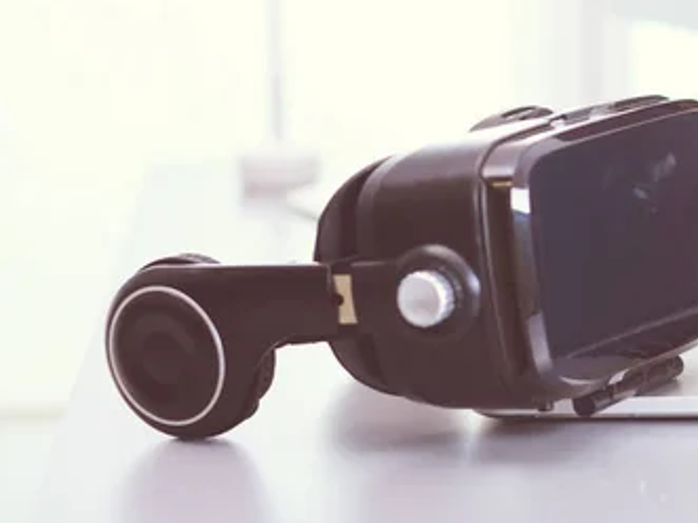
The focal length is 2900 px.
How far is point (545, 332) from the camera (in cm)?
102.4
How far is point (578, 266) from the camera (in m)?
1.040
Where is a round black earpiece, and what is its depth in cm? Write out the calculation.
Pixel: (209, 338)
Edge pixels: (114, 380), (327, 285)
Apparent span = √((327 − 114)² + (380 − 285)²) = 233 px
Real span ≈ 8.6 cm
Depth = focal length × real span ÷ apparent span = 2900 × 8.6 ÷ 233 = 107.0 cm
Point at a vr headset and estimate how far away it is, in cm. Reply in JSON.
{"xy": [460, 273], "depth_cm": 101.6}
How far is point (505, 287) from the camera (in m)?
1.017
